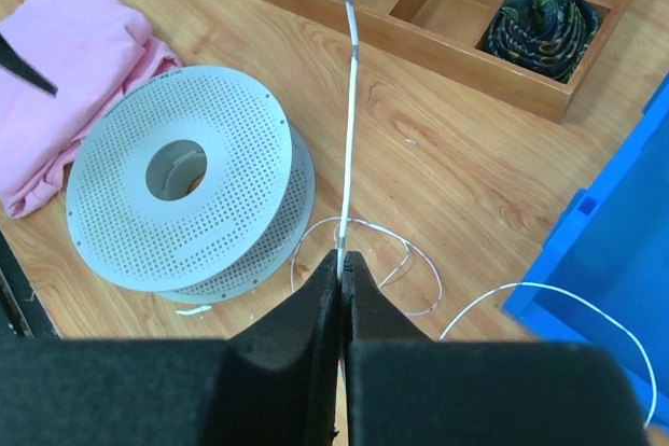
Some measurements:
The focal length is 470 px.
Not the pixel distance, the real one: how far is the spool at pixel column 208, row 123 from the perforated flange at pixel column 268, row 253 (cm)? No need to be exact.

12 centimetres

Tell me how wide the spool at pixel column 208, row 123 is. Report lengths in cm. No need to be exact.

19 centimetres

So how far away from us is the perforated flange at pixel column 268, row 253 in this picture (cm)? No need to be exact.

37 centimetres

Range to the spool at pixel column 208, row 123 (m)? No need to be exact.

0.39 metres

